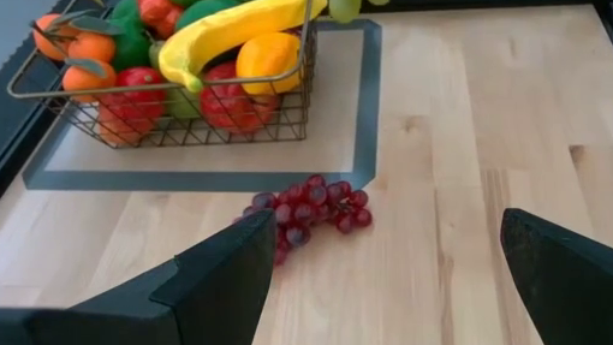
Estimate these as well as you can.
The gap between the jaw tips and the leaf at (87, 23) is about four hundred five millimetres.
From the hand camera's perspective, the banana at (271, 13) is offset from the gripper centerline by sixty-two millimetres up.
To be in line with the banana, the fingertips should slide ninety-three millimetres left.
The distance from the fingertips to the basket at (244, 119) is three hundred thirty-five millimetres.
The forward offset of the banana from the gripper's fingertips along the tool axis is three hundred seventeen millimetres.
